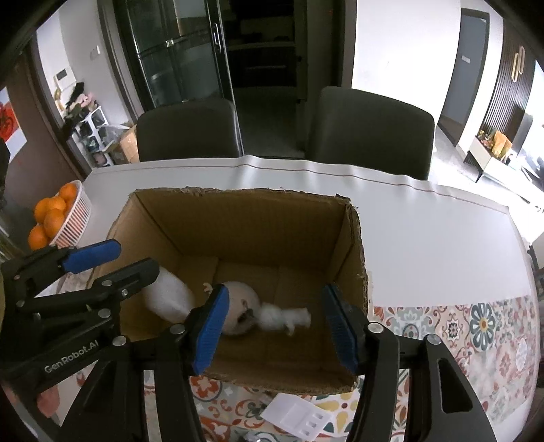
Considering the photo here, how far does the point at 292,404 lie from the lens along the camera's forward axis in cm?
18.6

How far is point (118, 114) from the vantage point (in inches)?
44.82

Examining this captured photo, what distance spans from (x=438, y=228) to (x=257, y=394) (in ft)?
1.378

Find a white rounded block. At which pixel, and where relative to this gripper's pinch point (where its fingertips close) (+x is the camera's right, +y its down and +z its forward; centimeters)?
(167,296), offset (-8.5, 1.2, 1.4)

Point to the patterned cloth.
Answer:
[476, 326]

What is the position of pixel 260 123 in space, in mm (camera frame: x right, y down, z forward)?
(-147, -1110, 1903)

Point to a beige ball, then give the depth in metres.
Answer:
(241, 306), 0.232 metres

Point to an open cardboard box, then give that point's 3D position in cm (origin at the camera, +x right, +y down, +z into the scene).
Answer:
(238, 192), at (-3.2, -3.6, 17.8)

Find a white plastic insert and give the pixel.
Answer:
[296, 415]

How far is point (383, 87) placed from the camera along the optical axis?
0.837 meters

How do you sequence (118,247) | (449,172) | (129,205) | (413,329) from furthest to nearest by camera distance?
(449,172) > (413,329) > (129,205) > (118,247)

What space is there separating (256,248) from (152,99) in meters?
1.657

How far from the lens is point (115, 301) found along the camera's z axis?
0.275ft

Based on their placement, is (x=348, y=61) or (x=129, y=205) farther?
(x=348, y=61)

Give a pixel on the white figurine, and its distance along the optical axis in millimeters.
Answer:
[286, 315], 247 millimeters

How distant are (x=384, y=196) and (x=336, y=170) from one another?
0.113 metres

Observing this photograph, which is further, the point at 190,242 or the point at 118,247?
the point at 190,242

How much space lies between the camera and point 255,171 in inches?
16.77

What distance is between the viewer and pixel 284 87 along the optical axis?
97.08 inches

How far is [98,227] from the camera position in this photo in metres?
0.379

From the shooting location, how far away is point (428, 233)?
1.044 ft

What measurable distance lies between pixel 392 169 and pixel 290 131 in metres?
1.476

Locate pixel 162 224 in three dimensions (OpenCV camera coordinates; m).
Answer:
(-0.142, -0.012, 0.238)
